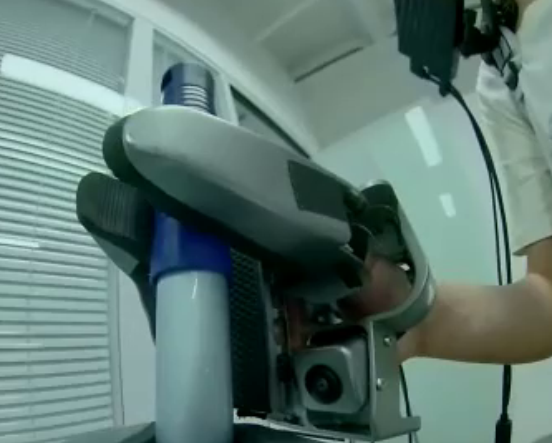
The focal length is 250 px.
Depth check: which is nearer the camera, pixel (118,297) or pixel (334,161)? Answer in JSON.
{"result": "pixel (118,297)"}

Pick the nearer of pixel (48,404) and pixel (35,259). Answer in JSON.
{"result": "pixel (48,404)"}

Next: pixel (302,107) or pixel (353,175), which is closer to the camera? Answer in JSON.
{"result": "pixel (353,175)"}

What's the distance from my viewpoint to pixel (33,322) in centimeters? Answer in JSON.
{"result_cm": 25.3}

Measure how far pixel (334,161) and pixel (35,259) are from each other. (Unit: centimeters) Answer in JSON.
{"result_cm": 186.4}

